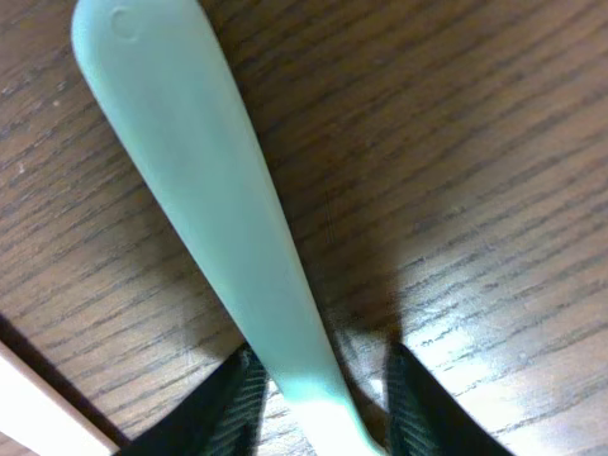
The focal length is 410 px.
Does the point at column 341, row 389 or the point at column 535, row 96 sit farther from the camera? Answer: The point at column 341, row 389, it's more distant.
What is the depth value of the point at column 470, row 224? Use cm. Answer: 8 cm from the camera.
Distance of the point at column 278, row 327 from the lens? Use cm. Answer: Roughly 9 cm from the viewpoint.
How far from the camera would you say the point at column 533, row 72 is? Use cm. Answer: Its depth is about 7 cm.
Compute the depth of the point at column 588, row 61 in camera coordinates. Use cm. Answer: The point at column 588, row 61 sits about 7 cm away.
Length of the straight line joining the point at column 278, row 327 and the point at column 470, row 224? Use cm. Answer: ~5 cm
